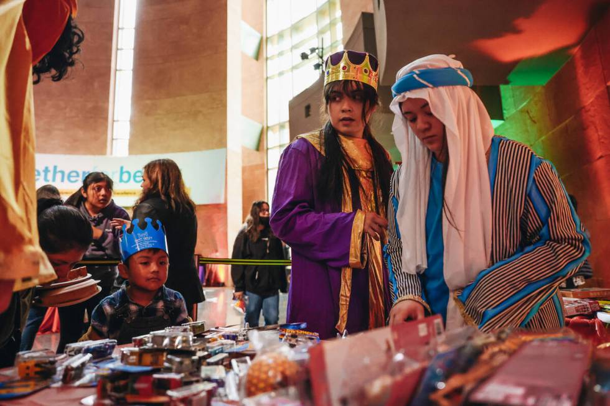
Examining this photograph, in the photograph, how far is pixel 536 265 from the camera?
3.52ft

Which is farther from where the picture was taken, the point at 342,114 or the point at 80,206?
the point at 80,206

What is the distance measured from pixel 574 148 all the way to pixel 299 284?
423 cm

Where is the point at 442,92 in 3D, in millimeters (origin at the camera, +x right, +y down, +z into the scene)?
(444, -359, 1276)

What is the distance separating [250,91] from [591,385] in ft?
61.1

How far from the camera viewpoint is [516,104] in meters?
5.62

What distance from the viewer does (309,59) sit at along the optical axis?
55.5 feet

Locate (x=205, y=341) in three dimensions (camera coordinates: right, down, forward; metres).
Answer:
(-0.25, 0.35, 1.00)

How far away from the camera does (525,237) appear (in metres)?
1.19

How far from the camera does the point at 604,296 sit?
271 centimetres

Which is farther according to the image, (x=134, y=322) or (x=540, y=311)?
(x=134, y=322)

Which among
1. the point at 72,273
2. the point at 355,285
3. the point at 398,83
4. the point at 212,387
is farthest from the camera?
the point at 72,273

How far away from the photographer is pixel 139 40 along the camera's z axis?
1519 centimetres

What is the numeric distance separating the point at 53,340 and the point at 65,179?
296 inches

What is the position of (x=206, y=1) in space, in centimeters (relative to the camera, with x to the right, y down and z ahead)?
(-370, -761, 1487)

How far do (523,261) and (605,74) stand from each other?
150 inches

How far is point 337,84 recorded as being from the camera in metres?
1.86

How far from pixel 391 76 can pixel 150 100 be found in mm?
11872

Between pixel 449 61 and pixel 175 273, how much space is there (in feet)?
7.77

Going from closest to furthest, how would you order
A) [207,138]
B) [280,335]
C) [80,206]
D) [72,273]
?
[280,335], [72,273], [80,206], [207,138]

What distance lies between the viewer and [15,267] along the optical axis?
2.27 feet

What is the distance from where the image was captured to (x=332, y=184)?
1.72m

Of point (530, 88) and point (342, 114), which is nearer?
point (342, 114)
